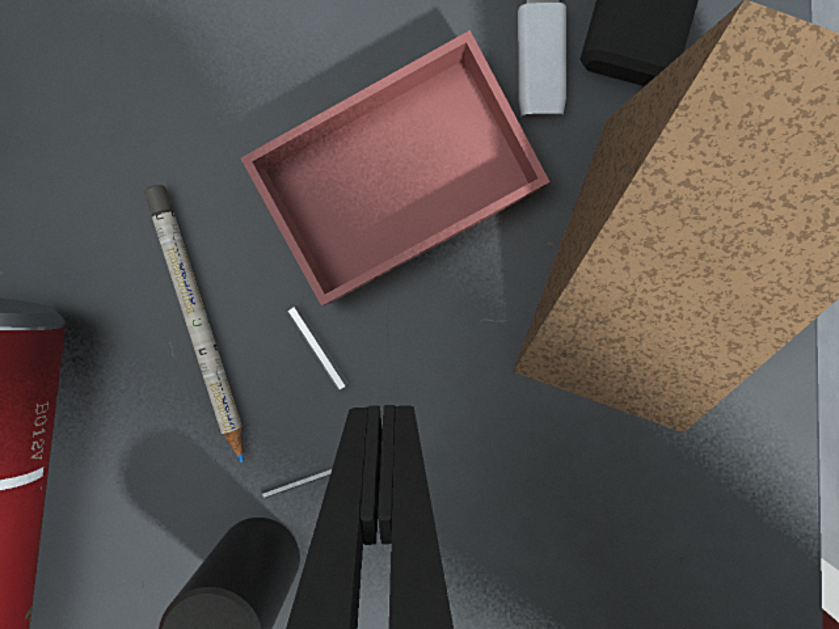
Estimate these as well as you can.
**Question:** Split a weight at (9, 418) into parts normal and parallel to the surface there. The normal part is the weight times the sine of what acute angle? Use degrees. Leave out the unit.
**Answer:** 31

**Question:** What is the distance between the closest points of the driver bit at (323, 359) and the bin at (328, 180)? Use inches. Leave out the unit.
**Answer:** 0.4

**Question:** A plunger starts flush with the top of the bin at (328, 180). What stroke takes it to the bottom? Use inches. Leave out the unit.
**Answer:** 0.8

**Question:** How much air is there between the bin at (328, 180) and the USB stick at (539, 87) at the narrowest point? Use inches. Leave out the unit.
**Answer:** 0.2

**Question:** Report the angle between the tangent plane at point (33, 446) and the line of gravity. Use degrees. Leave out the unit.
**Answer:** 9

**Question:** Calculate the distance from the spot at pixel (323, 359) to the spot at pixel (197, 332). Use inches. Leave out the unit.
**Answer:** 1.9

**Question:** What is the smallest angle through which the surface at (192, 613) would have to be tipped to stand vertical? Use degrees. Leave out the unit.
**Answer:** 90

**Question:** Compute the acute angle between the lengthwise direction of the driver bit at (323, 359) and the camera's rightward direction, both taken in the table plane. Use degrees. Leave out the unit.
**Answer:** 57

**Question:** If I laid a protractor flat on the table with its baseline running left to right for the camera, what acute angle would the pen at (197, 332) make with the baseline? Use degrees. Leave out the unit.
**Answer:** 73

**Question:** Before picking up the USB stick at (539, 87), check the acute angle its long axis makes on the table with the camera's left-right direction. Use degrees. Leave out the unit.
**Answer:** 89

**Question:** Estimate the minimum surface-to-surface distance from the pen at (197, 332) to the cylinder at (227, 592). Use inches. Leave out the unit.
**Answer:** 0.9

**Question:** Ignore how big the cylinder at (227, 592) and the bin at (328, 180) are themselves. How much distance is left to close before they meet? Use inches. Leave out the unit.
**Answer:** 3.4

